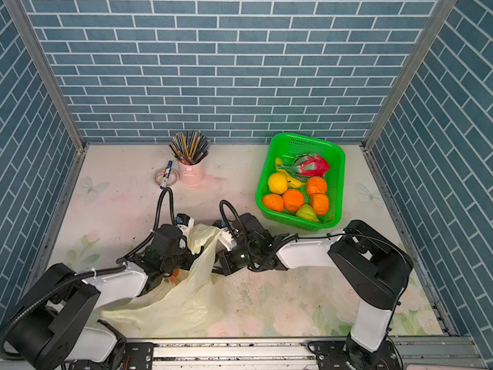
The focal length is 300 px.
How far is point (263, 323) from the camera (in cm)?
81.3
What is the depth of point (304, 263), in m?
0.629
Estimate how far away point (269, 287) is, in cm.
87.1
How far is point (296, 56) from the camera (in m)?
0.977
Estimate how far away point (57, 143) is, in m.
1.113
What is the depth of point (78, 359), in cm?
54.8
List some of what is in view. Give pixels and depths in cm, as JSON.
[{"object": "red dragon fruit", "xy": [308, 165], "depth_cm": 106.5}, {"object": "bundle of coloured pencils", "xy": [190, 148], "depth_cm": 105.6}]
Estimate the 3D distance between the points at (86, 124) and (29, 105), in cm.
26.7
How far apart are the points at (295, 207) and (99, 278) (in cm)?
66.9
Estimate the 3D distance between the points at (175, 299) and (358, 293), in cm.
38.5
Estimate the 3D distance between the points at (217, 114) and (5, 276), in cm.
83.6
